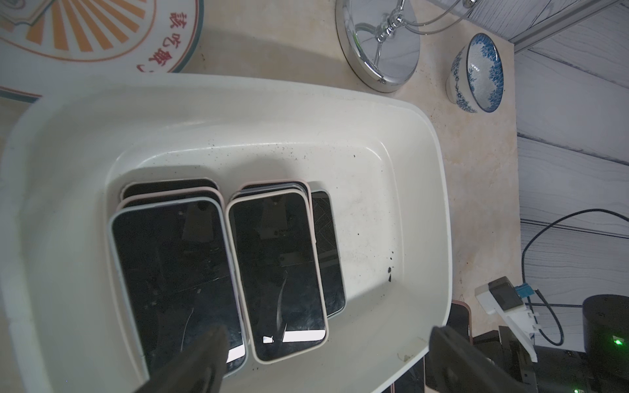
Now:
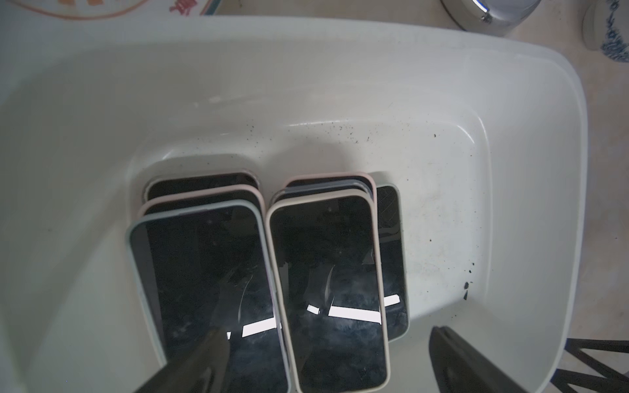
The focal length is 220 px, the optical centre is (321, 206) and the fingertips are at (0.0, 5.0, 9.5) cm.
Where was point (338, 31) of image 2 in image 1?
[274, 87]
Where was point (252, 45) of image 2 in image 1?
[215, 91]
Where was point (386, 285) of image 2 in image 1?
[324, 269]
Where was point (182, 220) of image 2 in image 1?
[157, 212]
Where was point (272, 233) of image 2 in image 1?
[230, 223]
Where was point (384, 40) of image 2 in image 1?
[304, 94]
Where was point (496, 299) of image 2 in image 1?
[411, 279]
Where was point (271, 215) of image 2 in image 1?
[230, 208]
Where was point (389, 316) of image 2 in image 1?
[329, 295]
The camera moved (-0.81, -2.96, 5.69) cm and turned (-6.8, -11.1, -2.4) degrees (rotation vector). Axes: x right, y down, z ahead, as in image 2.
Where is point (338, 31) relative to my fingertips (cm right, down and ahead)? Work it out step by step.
In image 1: (274, 87)
Lens distortion: small
Corrected for the turn = (274, 87) rotated by (6.8, 11.1, 2.4) degrees = (321, 53)
Parallax in y = 53 - 31 = 22 px
Pixels from centre = 53 - 206 = -153 px
Depth = (focal length * move down - pixels from centre * move ahead) / parallax = (220 * (-2.96) - (-153) * 5.69) / 22 = (-651.2 - (-870.57)) / 22 = 219.37 / 22 = 10.0 cm
Right of the camera ~ 0.8 cm
Down from the camera ~ -7.5 cm
From the fingertips = (right, down, depth) - fingertips = (0.8, -7.5, 10.0) - (0.0, 5.0, 9.5) = (0.8, -12.5, 0.5) cm
Would the fingertips close on that exact spot? no
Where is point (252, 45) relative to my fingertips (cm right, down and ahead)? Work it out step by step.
In image 1: (215, 91)
Lens distortion: small, but non-square pixels can throw off triangulation
Estimated depth ~ 9.6 cm
Right of the camera ~ -3.0 cm
Down from the camera ~ -6.6 cm
From the fingertips = (right, down, depth) - fingertips = (-3.0, -6.6, 9.6) - (0.0, 5.0, 9.5) = (-3.0, -11.6, 0.1) cm
Would the fingertips close on that exact spot? no
